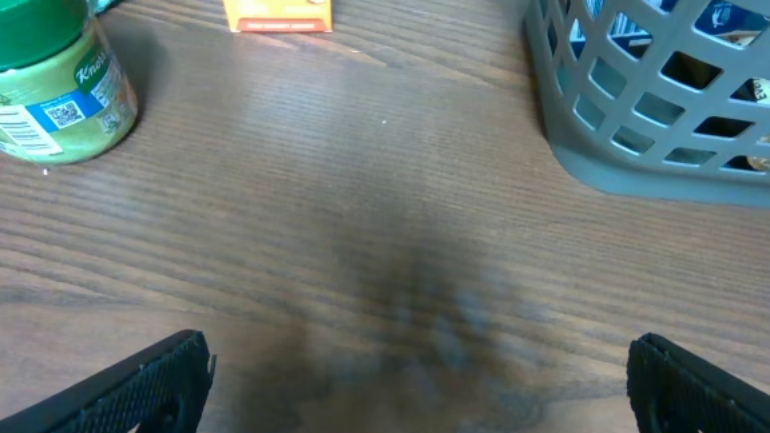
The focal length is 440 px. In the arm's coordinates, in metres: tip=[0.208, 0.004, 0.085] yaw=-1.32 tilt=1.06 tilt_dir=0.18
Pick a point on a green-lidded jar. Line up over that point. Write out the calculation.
Green-lidded jar: at (62, 108)
Going straight down, the gripper lands at: (381, 420)
Error right in the image ≈ -0.153 m
Error up in the image ≈ 0.116 m
Image right, in the arm's axes = (cos(yaw), sin(yaw)) = (cos(-1.32), sin(-1.32)) = (0.248, -0.969)
Image up, in the arm's axes = (-sin(yaw), cos(yaw)) = (0.969, 0.248)
Move = error right × image right + error up × image up = -0.153 × (0.248, -0.969) + 0.116 × (0.969, 0.248) = (0.074, 0.177) m
New position = tip + move = (0.208, 0.004) + (0.074, 0.177) = (0.282, 0.181) m
Length of the move = √(0.074² + 0.177²) = 0.192 m
Lined up before the move (within 0.02 m)? 0.192 ≥ 0.02, so no
